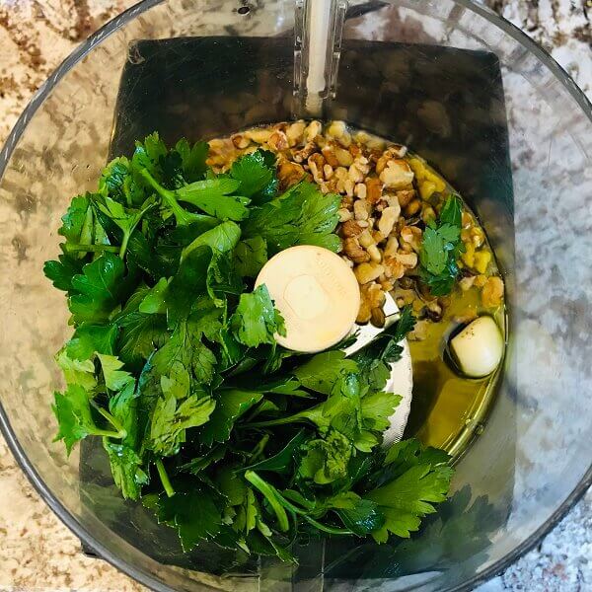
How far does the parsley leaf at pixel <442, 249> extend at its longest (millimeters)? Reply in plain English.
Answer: The longest visible dimension of the parsley leaf at pixel <442, 249> is 39 millimeters.
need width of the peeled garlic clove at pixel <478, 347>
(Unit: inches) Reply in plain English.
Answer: Measured across, the peeled garlic clove at pixel <478, 347> comes to 0.8 inches.
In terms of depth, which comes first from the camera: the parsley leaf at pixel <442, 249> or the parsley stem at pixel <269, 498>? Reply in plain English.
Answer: Between the parsley leaf at pixel <442, 249> and the parsley stem at pixel <269, 498>, the one closer to the camera is the parsley stem.
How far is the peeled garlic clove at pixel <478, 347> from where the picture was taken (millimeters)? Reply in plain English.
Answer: The distance between the lens and the peeled garlic clove at pixel <478, 347> is 402 millimeters.
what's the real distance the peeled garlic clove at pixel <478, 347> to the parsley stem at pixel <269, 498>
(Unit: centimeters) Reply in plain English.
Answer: The actual distance between the peeled garlic clove at pixel <478, 347> and the parsley stem at pixel <269, 498> is close to 11.5 centimeters.
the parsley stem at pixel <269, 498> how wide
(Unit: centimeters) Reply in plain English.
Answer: Edge to edge, the parsley stem at pixel <269, 498> spans 0.4 centimeters.
